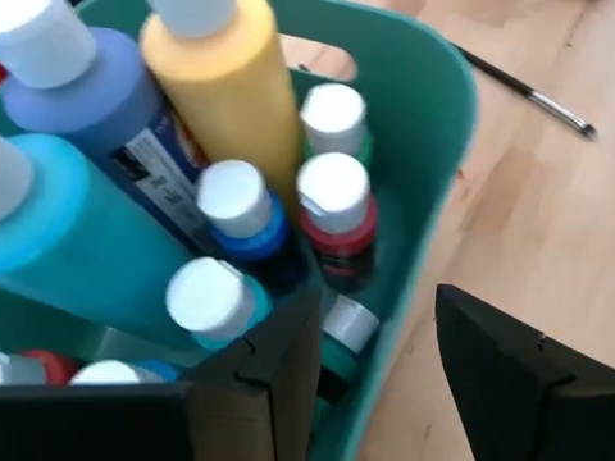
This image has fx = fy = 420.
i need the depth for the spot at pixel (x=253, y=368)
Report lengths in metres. about 0.065 metres
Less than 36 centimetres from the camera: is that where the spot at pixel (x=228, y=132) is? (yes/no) yes
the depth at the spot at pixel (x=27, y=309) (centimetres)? about 21.5 centimetres
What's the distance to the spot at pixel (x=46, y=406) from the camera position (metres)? about 0.037 metres
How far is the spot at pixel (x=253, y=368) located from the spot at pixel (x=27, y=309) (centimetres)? about 19.9 centimetres
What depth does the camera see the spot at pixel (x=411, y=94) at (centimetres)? about 18.5 centimetres
